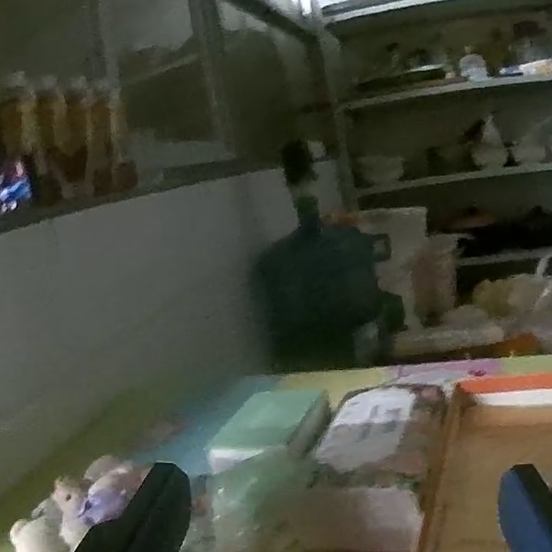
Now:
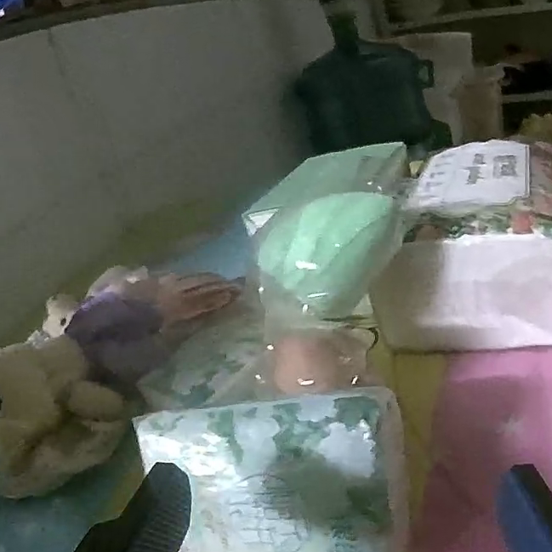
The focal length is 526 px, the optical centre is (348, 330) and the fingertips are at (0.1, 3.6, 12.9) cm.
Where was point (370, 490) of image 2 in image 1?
out of view
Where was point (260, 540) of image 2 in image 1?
out of view
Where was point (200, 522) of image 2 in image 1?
out of view
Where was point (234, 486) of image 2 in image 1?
out of view
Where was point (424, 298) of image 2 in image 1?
[322, 522]
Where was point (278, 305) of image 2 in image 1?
[222, 530]
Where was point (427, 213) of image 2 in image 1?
[325, 465]
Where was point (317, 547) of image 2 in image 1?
out of view
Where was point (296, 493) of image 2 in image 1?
out of view
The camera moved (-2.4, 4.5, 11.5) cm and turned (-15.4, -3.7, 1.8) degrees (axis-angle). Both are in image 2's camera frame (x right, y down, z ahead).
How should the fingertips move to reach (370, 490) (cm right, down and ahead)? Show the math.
Same point in image 1: out of view, so can't triangulate
Depth by eye ≈ 13.0 cm
Right of the camera ≈ 0.6 cm
Down from the camera ≈ 4.1 cm
From the fingertips = (right, down, depth) - fingertips = (0.6, 4.1, 13.0) - (0.1, 3.6, 12.9) = (0.5, 0.5, 0.1) cm
Is that point where the fingertips would close? yes
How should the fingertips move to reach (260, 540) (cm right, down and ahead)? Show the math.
Same point in image 1: out of view, so can't triangulate
Depth by eye ≈ 13.8 cm
Right of the camera ≈ -2.5 cm
Down from the camera ≈ 5.9 cm
From the fingertips = (right, down, depth) - fingertips = (-2.5, 5.9, 13.8) - (0.1, 3.6, 12.9) = (-2.6, 2.3, 0.9) cm
Is that point where the fingertips would close? no
